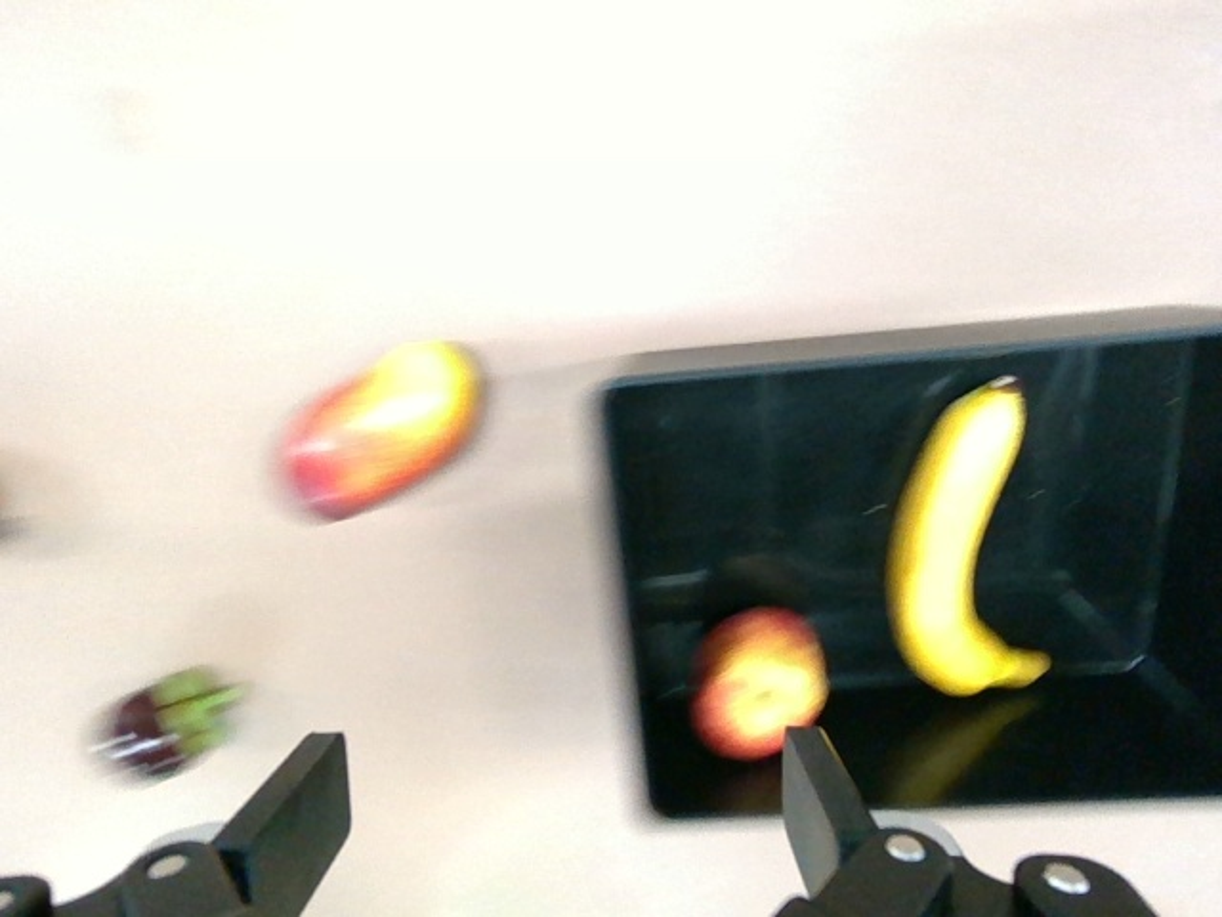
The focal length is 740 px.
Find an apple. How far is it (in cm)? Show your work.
Position in the image: (762, 681)
Edges: (758, 606), (758, 759)
Span in the image = 759 - 606 = 153 px
Actual span ≈ 8.5 cm
Depth = focal length × actual span / span in the image = 740 × 8.5 / 153 = 41.1 cm
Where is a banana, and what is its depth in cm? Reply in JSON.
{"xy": [965, 545], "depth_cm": 40.1}
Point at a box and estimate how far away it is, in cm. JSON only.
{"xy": [1108, 480], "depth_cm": 40.9}
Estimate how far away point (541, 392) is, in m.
0.417
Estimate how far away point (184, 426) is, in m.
0.435
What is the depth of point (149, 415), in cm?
43.3
